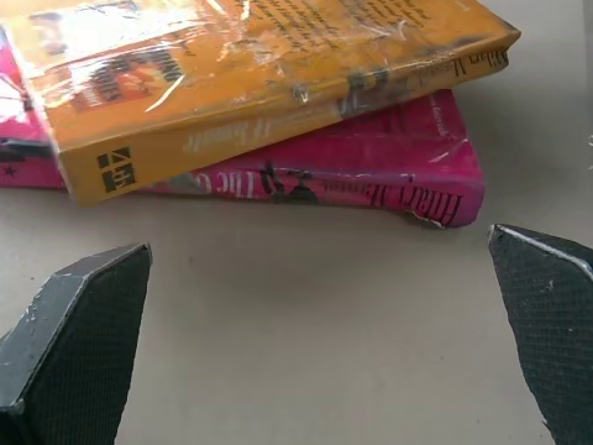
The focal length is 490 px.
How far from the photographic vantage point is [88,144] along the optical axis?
0.158m

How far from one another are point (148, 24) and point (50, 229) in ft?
0.324

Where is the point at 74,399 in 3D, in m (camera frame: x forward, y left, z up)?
(0.065, 0.030, -0.024)

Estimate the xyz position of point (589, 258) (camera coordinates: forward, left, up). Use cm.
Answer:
(7.6, -4.5, -0.6)

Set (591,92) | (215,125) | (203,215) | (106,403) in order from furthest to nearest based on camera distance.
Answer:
1. (591,92)
2. (203,215)
3. (215,125)
4. (106,403)

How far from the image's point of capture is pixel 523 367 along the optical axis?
0.299 ft

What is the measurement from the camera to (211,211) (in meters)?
0.217

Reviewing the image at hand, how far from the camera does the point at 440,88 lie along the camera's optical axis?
223 millimetres

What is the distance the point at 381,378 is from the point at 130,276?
0.112 m

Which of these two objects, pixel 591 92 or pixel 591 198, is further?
pixel 591 92

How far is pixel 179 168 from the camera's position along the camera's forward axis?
0.179 metres

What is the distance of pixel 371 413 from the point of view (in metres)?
0.163

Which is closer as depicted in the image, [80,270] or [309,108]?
[80,270]

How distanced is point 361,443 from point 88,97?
0.503 feet

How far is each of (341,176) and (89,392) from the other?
0.154 metres

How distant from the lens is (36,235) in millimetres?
199

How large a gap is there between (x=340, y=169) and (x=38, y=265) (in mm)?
129

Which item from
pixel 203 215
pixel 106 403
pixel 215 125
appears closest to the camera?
pixel 106 403

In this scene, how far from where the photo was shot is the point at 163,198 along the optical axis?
0.219 metres

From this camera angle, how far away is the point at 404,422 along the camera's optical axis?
162mm

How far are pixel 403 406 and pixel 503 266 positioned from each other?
0.085 metres

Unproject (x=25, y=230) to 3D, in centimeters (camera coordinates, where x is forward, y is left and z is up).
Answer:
(20.1, 11.5, -0.3)

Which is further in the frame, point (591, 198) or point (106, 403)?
point (591, 198)
